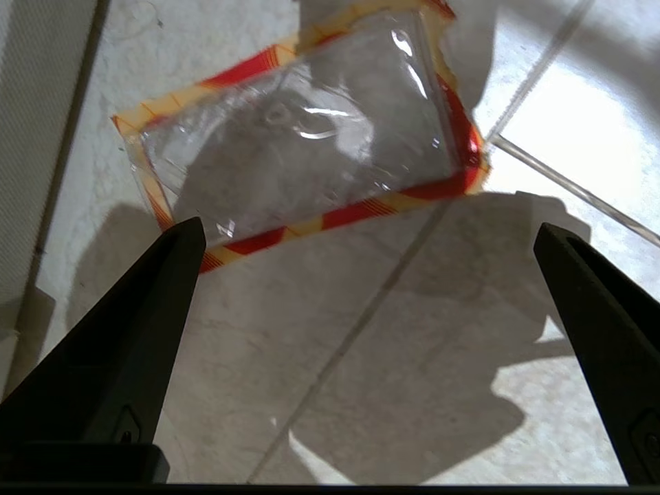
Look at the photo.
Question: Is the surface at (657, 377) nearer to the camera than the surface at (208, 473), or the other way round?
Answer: The surface at (657, 377), it seems.

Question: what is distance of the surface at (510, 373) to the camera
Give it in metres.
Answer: Approximately 0.165 metres.

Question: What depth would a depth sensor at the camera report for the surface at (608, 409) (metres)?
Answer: Maybe 0.086 metres.

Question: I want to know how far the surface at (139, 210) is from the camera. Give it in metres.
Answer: 0.178 metres or so.

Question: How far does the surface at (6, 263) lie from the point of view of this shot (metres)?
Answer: Approximately 0.180 metres.

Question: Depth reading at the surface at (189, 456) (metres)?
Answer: Estimated at 0.211 metres.

